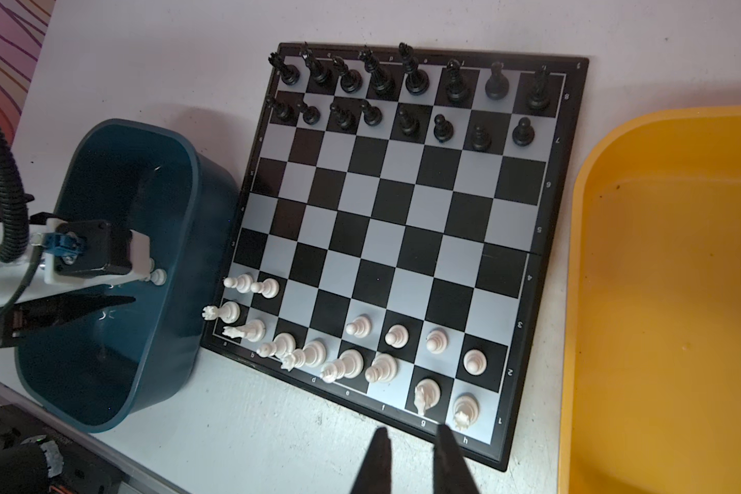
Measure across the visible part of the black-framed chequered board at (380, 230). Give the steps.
Actual size: about 27.5 cm
Edge pixels: (239, 202), (545, 264)
Size in the image = sqrt((545 - 239)^2 + (264 - 202)^2) = 312 px
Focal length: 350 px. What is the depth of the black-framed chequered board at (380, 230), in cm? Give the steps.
Depth = focal length * actual size / size in the image = 350 * 27.5 / 312 = 30.8 cm
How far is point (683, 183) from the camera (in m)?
0.239
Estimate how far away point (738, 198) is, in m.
0.229
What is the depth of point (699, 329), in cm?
22.6
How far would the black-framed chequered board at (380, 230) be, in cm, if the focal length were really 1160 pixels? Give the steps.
Depth = focal length * actual size / size in the image = 1160 * 27.5 / 312 = 102.2 cm
